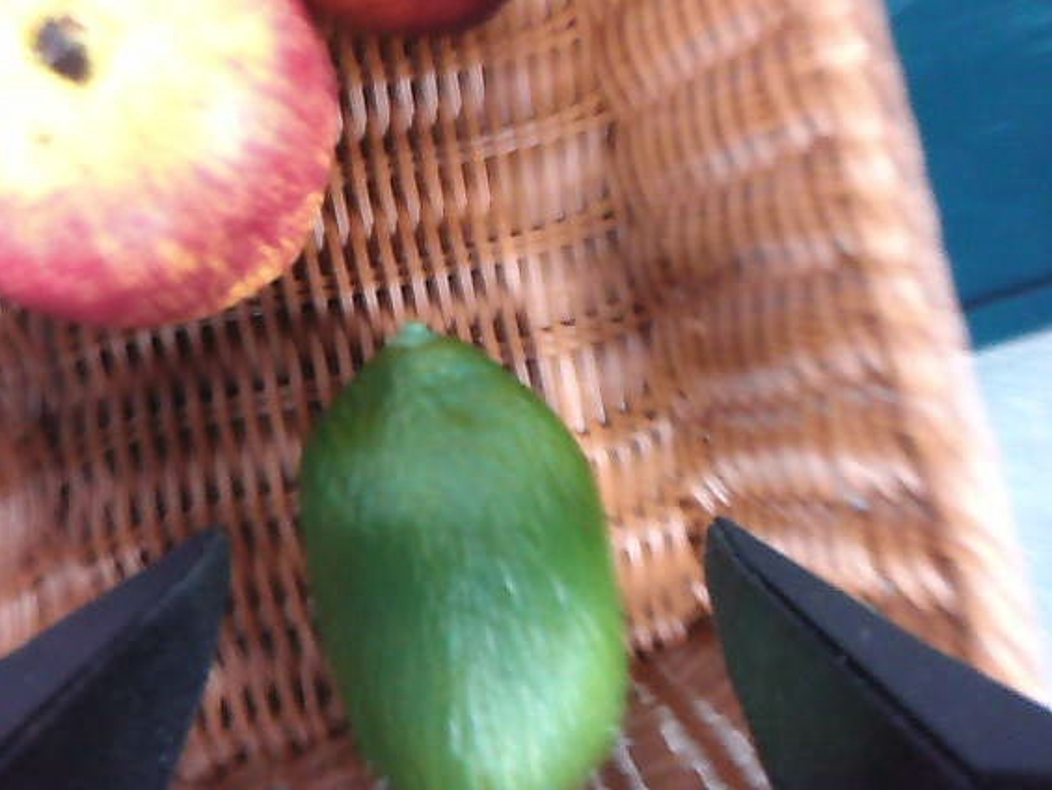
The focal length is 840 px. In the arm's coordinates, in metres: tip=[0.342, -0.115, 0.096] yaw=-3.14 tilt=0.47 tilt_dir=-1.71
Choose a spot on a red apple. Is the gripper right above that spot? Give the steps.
Red apple: pixel (103, 118)
Spot straight below the gripper: (471, 538)
Gap right in the picture ≈ -0.053 m
Gap up in the picture ≈ 0.061 m
Picture right, in the arm's axes = (cos(yaw), sin(yaw)) = (cos(-3.14), sin(-3.14)) = (-1.000, -0.002)
Picture up, in the arm's axes = (-sin(yaw), cos(yaw)) = (0.002, -1.000)
Move = gap right × picture right + gap up × picture up = -0.053 × (-1.000, -0.002) + 0.061 × (0.002, -1.000) = (0.053, -0.061) m
Target = tip + move = (0.342, -0.115) + (0.053, -0.061) = (0.395, -0.176) m
Distance to move = √(0.053² + (-0.061)²) = 0.081 m
Lined up (within 0.02 m)? 0.081 ≥ 0.02, so no
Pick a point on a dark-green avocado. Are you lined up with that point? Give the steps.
Dark-green avocado: pixel (466, 595)
Spot straight below the gripper: (471, 538)
Gap right in the picture ≈ -0.001 m
Gap up in the picture ≈ -0.009 m
Picture right, in the arm's axes = (cos(yaw), sin(yaw)) = (cos(-3.14), sin(-3.14)) = (-1.000, -0.002)
Picture up, in the arm's axes = (-sin(yaw), cos(yaw)) = (0.002, -1.000)
Move = gap right × picture right + gap up × picture up = -0.001 × (-1.000, -0.002) + (-0.009) × (0.002, -1.000) = (0.001, 0.009) m
Target = tip + move = (0.342, -0.115) + (0.001, 0.009) = (0.343, -0.106) m
Distance to move = √(0.001² + 0.009²) = 0.009 m
Lined up (within 0.02 m)? 0.009 < 0.02, so yes
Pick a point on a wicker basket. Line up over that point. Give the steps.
Wicker basket: pixel (645, 185)
Spot straight below the gripper: (471, 538)
Gap right in the picture ≈ 0.042 m
Gap up in the picture ≈ 0.071 m
Picture right, in the arm's axes = (cos(yaw), sin(yaw)) = (cos(-3.14), sin(-3.14)) = (-1.000, -0.002)
Picture up, in the arm's axes = (-sin(yaw), cos(yaw)) = (0.002, -1.000)
Move = gap right × picture right + gap up × picture up = 0.042 × (-1.000, -0.002) + 0.071 × (0.002, -1.000) = (-0.042, -0.071) m
Target = tip + move = (0.342, -0.115) + (-0.042, -0.071) = (0.300, -0.186) m
Distance to move = √((-0.042)² + (-0.071)²) = 0.082 m
Lined up before moving (within 0.02 m)? 0.082 ≥ 0.02, so no
